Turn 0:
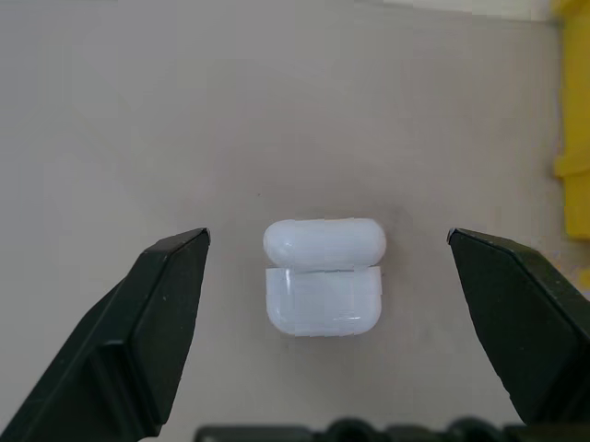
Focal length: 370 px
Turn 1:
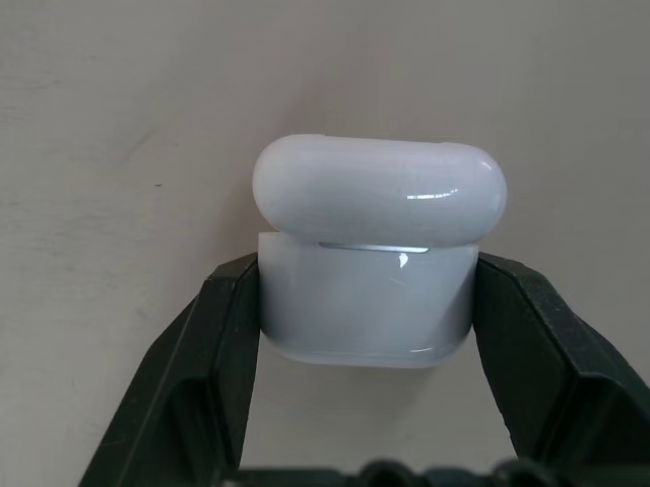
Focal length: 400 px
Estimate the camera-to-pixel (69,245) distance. It's about 110 mm away.
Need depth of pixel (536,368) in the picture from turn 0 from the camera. It's about 68 mm away.
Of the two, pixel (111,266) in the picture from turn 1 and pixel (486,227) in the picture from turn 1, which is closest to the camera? I'd say pixel (486,227) in the picture from turn 1.
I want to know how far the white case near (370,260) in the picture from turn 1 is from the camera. Somewhere near 81 mm.
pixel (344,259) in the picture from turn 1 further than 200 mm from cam No
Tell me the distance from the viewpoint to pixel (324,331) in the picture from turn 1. Estimated at 83 mm.
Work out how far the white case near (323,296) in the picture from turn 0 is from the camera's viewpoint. I'd say 146 mm.
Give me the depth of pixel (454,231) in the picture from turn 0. Around 102 mm.
